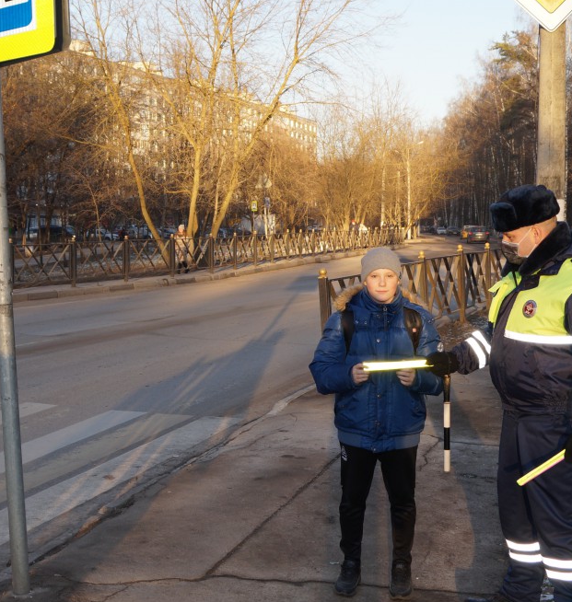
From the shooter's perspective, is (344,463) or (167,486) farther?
(167,486)

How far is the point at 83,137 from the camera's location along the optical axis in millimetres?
31288

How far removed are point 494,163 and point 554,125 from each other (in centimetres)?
6788

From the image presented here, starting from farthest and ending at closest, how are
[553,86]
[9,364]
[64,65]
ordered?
[64,65] → [553,86] → [9,364]

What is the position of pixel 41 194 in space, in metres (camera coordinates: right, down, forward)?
(-10.67, -4.65, 35.03)

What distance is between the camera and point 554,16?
6.22 meters

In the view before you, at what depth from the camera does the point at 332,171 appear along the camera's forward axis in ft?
175

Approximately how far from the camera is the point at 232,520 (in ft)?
14.8

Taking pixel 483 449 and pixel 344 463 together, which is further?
pixel 483 449

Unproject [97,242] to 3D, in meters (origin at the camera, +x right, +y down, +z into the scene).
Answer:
(-5.52, -1.71, 23.48)

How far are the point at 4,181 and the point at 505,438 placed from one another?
2.26 metres

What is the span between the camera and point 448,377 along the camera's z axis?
3761 millimetres

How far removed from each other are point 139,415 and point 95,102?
2564 centimetres

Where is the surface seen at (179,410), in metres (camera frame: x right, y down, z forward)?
(-1.02, 1.04, 7.69)

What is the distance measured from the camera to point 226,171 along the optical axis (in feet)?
95.7

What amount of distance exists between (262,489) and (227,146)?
24.6m

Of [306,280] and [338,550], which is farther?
[306,280]

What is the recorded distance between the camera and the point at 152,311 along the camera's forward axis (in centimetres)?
1626

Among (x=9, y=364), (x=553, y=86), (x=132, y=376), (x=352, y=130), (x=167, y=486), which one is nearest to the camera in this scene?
(x=9, y=364)

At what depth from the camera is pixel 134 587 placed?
3.65 meters

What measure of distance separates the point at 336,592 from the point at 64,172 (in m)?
31.6

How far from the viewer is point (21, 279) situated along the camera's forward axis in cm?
2112

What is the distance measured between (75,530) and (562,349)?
2819 mm
